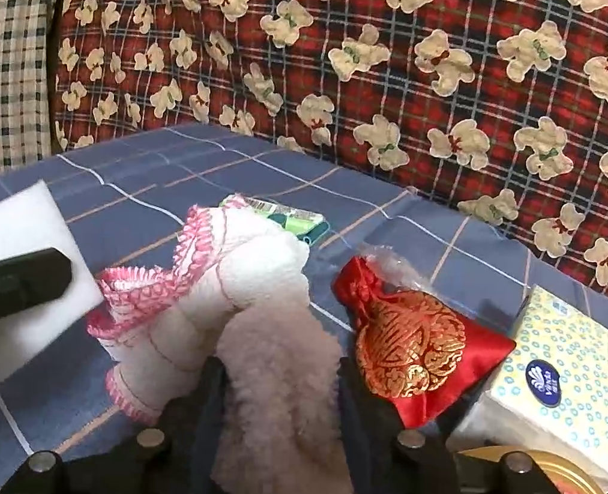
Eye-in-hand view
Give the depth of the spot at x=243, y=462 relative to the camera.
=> Measured from the camera, the spot at x=243, y=462 is 9.7 cm away.
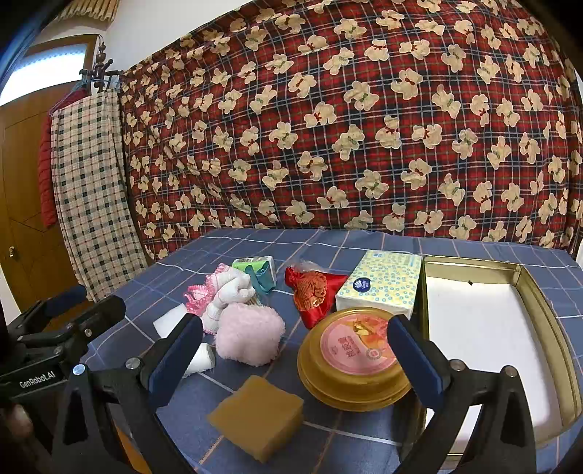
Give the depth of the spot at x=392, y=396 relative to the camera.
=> Measured from the camera, the spot at x=392, y=396 is 13.9 cm away.
